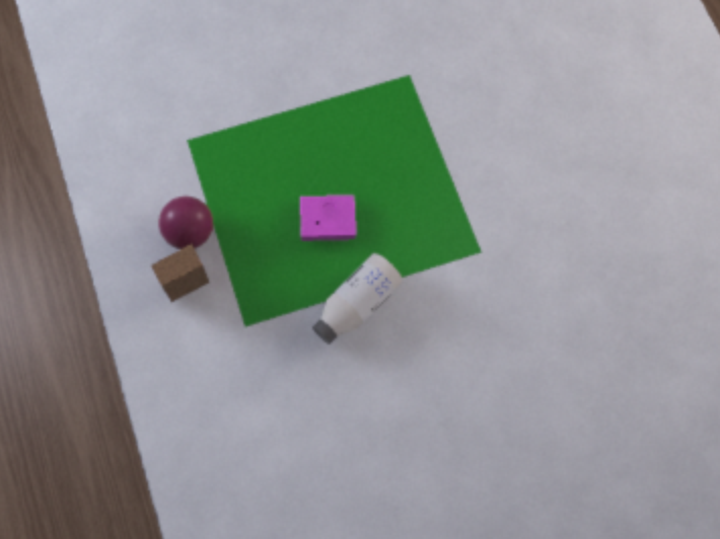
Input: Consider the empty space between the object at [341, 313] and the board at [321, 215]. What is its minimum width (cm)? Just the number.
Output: 3
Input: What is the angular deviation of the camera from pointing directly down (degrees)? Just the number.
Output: 16
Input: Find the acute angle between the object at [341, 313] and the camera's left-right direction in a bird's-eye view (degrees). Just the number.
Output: 47
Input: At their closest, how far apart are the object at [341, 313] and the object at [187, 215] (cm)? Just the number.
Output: 16
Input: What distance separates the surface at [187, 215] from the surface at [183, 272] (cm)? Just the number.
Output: 7
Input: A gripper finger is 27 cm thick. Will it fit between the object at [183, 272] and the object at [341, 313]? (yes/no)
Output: no
